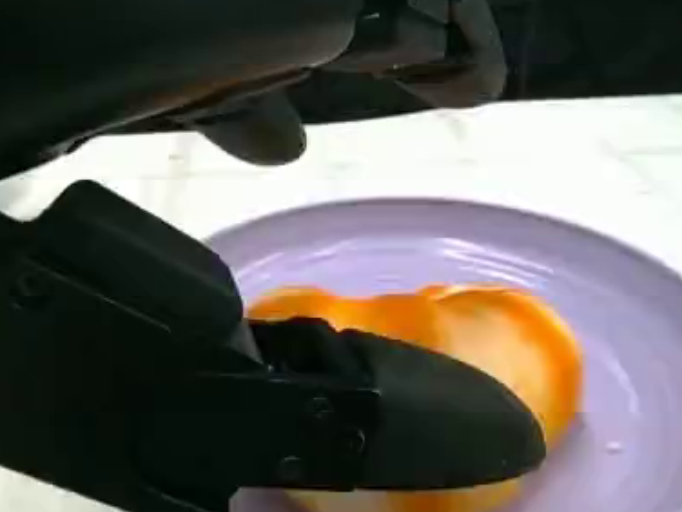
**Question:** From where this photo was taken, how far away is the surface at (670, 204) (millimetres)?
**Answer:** Around 379 millimetres.

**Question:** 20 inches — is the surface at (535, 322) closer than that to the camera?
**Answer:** yes

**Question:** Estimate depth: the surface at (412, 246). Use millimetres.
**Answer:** Approximately 313 millimetres.

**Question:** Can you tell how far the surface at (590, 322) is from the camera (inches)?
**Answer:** 10.5 inches from the camera.

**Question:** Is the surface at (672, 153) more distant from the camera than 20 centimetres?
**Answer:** yes

